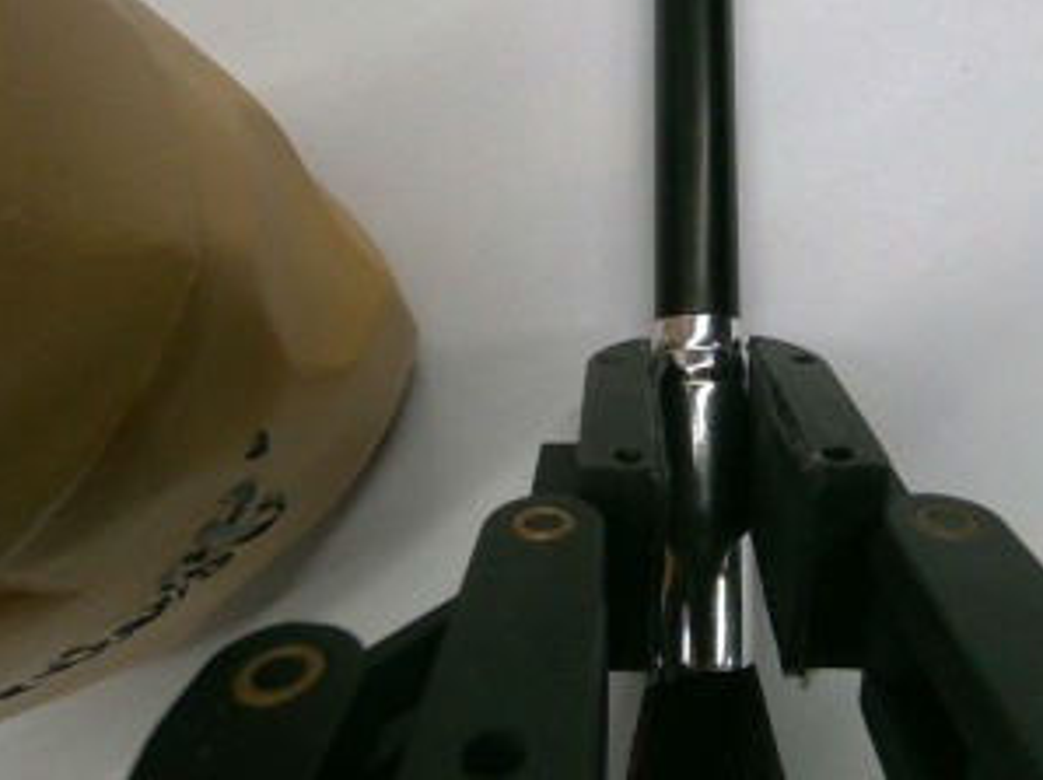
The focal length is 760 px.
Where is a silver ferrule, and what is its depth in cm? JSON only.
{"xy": [708, 571], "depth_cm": 8.6}
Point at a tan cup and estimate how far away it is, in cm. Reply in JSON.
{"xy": [145, 320], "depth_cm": 5.1}
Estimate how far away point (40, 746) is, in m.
0.11
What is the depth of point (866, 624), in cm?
7.6
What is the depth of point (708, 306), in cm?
9.0
